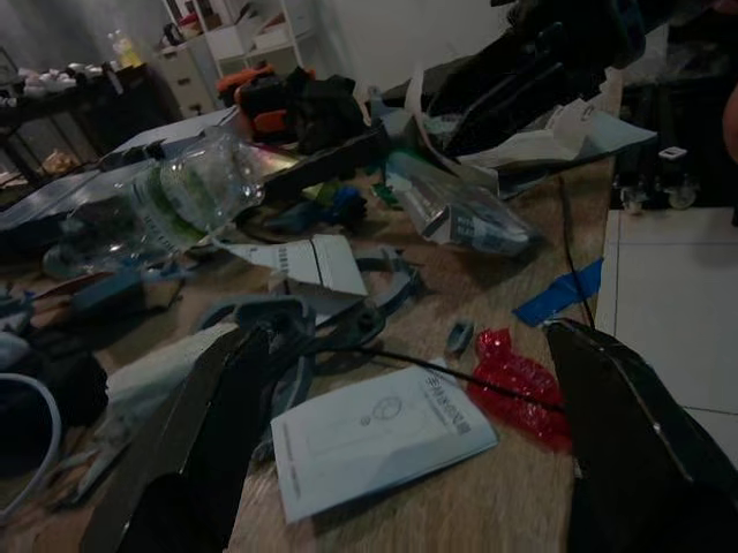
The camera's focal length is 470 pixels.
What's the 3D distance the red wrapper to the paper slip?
6.6 cm
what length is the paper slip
8.8 cm
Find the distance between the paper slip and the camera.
19.7 cm
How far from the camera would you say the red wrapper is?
20.8 cm
